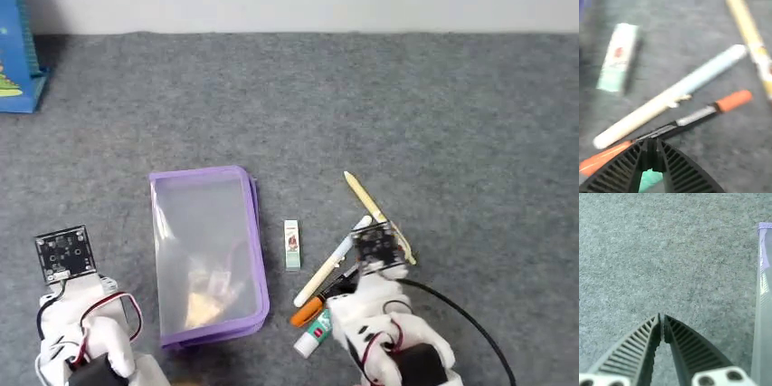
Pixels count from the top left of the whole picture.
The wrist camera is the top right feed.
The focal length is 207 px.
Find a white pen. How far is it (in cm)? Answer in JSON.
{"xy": [669, 98], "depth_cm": 16.3}
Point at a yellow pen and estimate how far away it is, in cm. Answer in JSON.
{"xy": [762, 64], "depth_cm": 16.6}
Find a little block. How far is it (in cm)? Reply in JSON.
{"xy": [617, 57], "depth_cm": 16.5}
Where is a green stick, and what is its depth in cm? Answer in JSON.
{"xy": [649, 181], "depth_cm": 14.1}
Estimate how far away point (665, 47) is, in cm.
18.4
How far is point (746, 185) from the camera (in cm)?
15.1
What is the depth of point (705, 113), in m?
0.158
